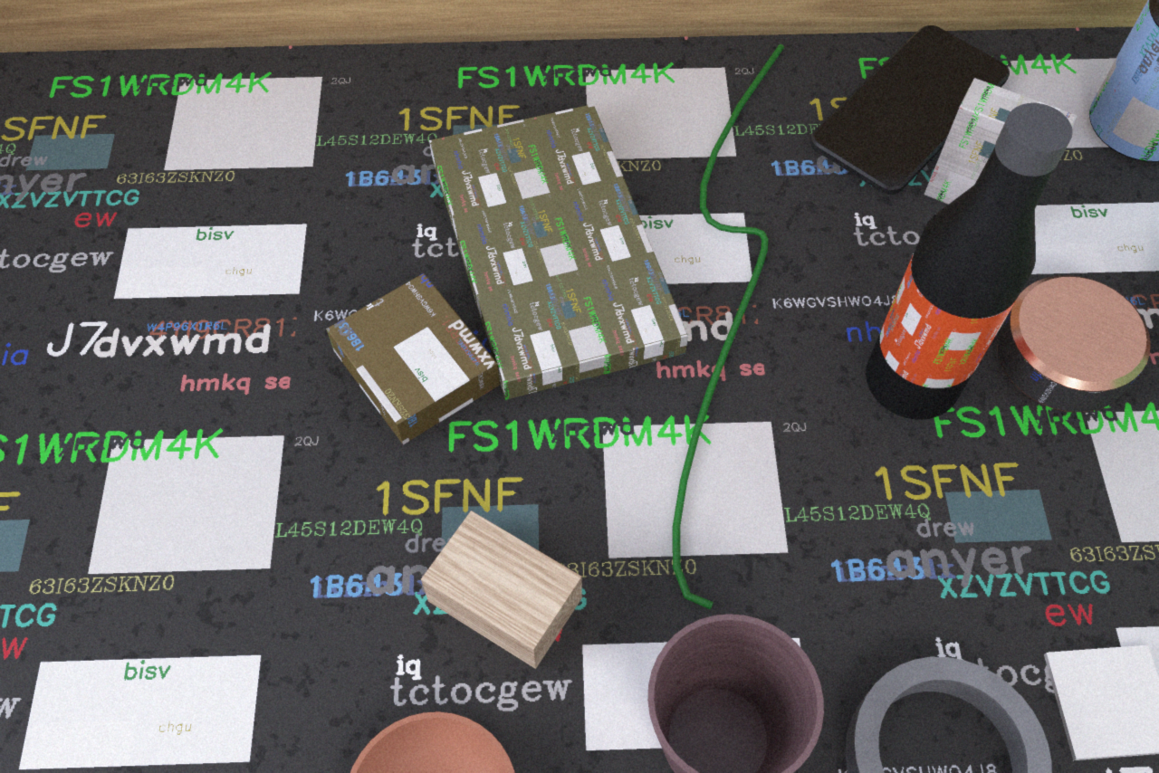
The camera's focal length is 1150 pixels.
please estimate depth for the cup near (734, 698)
(in centimeters) No need to be exact. Answer in JSON. -> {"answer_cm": 63}
Depth to the can near (1073, 343), please. (in centimeters) No need to be exact. Answer in JSON. -> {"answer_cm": 70}
What's the z-distance of the box near (555, 252) from the camera (centimeters)? No need to be exact. Answer in JSON. -> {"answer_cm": 75}
So which is further, the spot at pixel (802, 55) or the spot at pixel (1085, 651)? Answer in JSON. -> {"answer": "spot at pixel (802, 55)"}
Is the spot at pixel (353, 229) in front of the spot at pixel (982, 308), as seen from the camera? Answer in JSON. -> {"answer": false}
the camera and the spot at pixel (148, 519) less than 40 centimeters apart? Answer in JSON. -> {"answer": false}
Please give distance of the cup near (734, 698) from the can near (1073, 343). (in centimeters) No need to be exact. Answer in JSON. -> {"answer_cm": 30}
Depth estimate for the spot at pixel (101, 121), please. (in centimeters) No need to be exact. Answer in JSON. -> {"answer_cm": 84}
